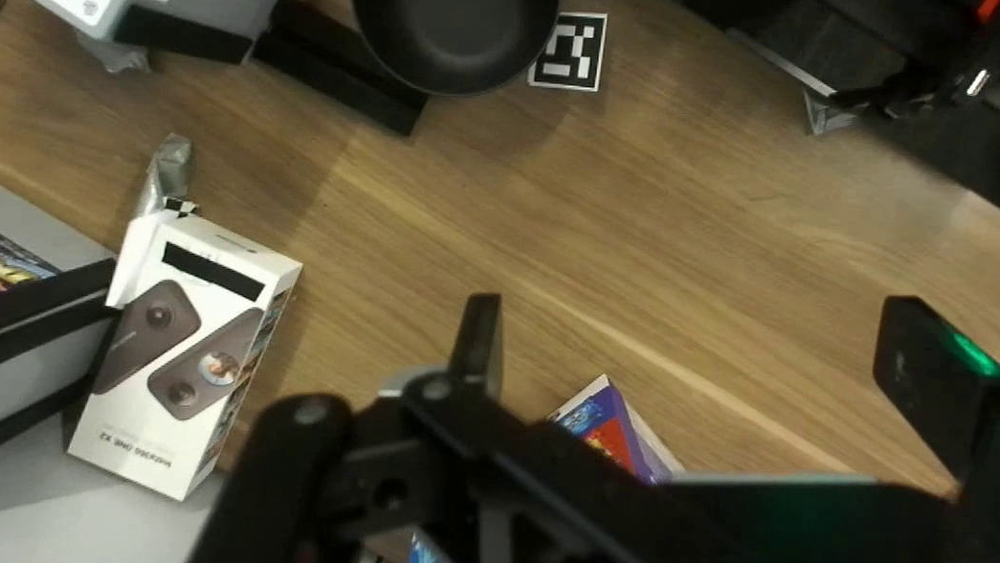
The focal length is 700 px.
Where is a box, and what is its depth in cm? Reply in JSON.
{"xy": [201, 283], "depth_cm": 61.7}
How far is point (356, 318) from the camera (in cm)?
67.9
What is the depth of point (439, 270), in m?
0.669
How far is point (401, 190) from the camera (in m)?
0.659
